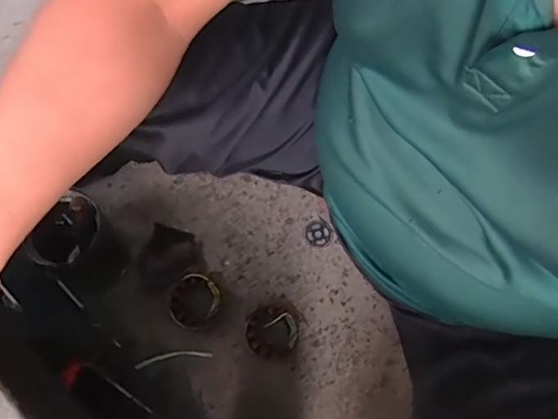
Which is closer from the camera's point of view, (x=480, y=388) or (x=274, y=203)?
(x=480, y=388)

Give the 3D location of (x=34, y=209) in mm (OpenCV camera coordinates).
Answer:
(-177, 0, 362)

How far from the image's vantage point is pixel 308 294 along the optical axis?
844mm

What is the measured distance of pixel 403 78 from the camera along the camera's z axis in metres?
0.328

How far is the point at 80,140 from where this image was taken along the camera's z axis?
36.1 centimetres

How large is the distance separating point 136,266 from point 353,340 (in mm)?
388

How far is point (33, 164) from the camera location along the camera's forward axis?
0.345m

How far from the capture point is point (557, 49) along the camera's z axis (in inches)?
8.34

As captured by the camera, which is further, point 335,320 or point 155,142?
point 335,320

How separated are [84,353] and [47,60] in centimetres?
55.9

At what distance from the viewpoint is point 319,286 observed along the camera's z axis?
85.0cm

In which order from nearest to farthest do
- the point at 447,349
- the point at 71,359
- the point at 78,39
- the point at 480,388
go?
the point at 78,39
the point at 480,388
the point at 447,349
the point at 71,359

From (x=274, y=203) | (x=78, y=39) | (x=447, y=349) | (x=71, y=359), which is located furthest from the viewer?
(x=274, y=203)

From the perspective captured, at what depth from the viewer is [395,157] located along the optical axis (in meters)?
0.371

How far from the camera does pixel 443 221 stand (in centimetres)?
35.2

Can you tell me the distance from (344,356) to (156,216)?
0.406 m

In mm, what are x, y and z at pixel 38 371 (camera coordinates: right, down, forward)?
(-354, 239, 734)

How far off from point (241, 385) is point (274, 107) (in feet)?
1.606

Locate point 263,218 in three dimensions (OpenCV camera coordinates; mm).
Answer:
(-29, 17, 894)

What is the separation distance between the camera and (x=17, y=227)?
354 mm

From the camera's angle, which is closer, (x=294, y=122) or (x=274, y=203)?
(x=294, y=122)

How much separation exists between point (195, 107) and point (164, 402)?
503 millimetres

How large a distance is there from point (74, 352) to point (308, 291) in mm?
384
